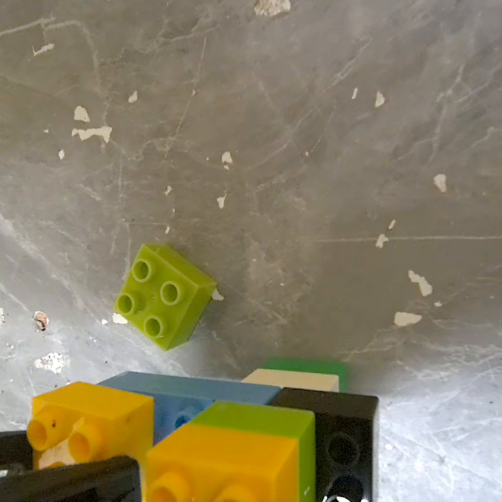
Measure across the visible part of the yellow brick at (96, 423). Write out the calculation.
Physical size: about 3.8 cm
Endpoints: (28, 427), (152, 420)
Apparent size = sqrt((152 - 28)^2 + (427 - 420)^2) = 124 px
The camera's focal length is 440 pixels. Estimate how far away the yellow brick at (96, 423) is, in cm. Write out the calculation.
Distance = focal length * physical size / apparent size = 440 * 3.8 / 124 = 13.5 cm
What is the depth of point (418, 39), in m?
0.152
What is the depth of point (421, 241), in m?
0.157
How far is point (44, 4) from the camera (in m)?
0.199
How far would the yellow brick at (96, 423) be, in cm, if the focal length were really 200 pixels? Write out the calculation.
Distance = focal length * physical size / apparent size = 200 * 3.8 / 124 = 6.1 cm
